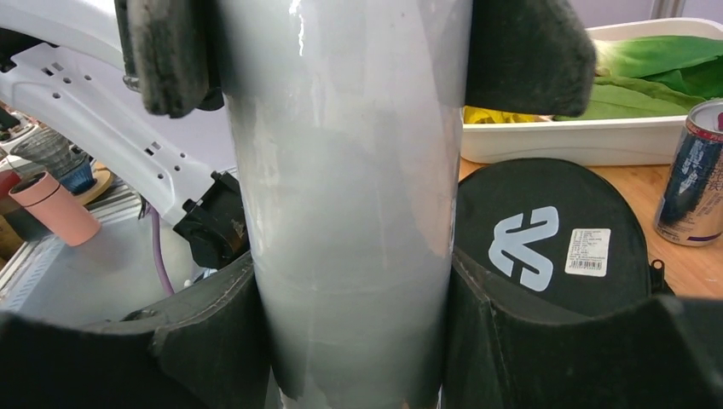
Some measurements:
Check: the blue-silver drink can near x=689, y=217 lies to the left of the end effector? True or false? False.
In this image, is the tube near x=344, y=70 less than 6 in from the tips of the fingers? True or false? True.
How much further along its pointing direction must the tool tip go to reach the level of the blue-silver drink can in inches? Round it. 5
